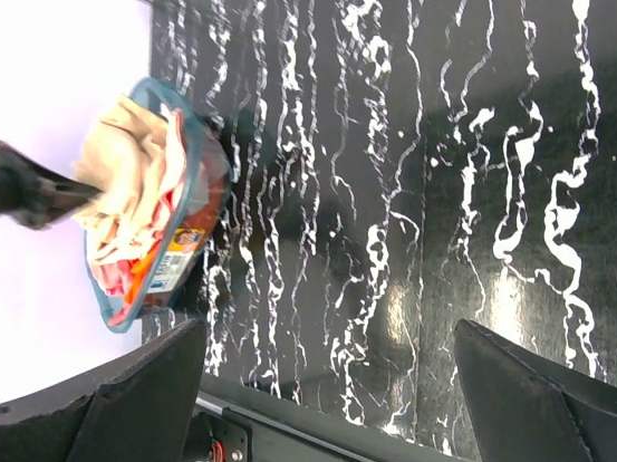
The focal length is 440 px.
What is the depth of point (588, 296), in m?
0.304
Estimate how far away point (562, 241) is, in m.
0.316
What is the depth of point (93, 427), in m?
0.080
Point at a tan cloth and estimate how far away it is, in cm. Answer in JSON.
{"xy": [122, 162], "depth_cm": 55.7}
